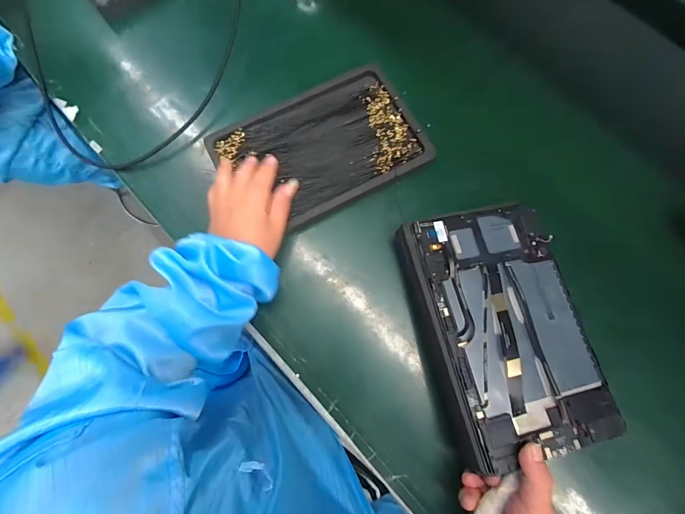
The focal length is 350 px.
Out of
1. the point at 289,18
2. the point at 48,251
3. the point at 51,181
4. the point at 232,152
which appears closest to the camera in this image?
the point at 232,152

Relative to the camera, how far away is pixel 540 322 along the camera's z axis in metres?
0.373

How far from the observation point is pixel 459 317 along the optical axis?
35.8cm

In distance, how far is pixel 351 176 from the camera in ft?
1.362

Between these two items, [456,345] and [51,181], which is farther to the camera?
[51,181]

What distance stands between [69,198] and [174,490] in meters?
1.331

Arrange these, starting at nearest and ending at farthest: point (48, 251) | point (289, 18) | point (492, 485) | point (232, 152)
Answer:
1. point (492, 485)
2. point (232, 152)
3. point (289, 18)
4. point (48, 251)

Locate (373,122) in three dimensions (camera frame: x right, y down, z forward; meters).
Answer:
(0.037, -0.168, 0.424)

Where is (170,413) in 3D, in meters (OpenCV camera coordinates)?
(-0.131, 0.118, 0.261)

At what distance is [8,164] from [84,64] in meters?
0.329

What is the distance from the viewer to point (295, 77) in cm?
49.1

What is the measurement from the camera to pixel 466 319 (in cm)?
35.9

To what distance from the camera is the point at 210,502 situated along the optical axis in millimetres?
211

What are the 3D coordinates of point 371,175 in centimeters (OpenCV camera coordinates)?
(3.4, -10.1, 41.8)

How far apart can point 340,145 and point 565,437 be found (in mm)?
378

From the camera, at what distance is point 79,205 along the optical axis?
115.3 centimetres

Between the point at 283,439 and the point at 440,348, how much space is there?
17.7 cm

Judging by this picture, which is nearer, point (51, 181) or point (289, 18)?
point (289, 18)

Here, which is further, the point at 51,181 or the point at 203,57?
the point at 51,181

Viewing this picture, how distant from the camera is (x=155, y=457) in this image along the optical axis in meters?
0.210

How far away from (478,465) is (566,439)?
8.8cm

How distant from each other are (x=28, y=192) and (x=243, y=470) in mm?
1399

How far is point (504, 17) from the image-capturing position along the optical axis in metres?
0.636
